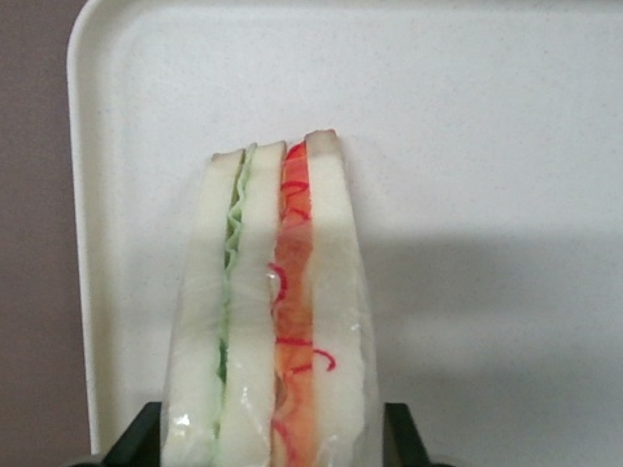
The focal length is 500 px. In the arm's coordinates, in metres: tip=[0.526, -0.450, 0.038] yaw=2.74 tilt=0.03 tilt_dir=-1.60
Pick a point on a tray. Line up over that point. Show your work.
Tray: pixel (531, 119)
Where the gripper would land: (280, 420)
Error right in the image ≈ 0.091 m
Error up in the image ≈ 0.098 m
Image right, in the arm's axes = (cos(yaw), sin(yaw)) = (cos(2.74), sin(2.74)) = (-0.920, 0.391)
Image up, in the arm's axes = (-sin(yaw), cos(yaw)) = (-0.391, -0.920)
Move = error right × image right + error up × image up = 0.091 × (-0.920, 0.391) + 0.098 × (-0.391, -0.920) = (-0.122, -0.055) m
Goal = tip + move = (0.526, -0.450) + (-0.122, -0.055) = (0.404, -0.505) m
Distance to move = √((-0.122)² + (-0.055)²) = 0.134 m
Lined up before the move (within 0.02 m)? 0.134 ≥ 0.02, so no
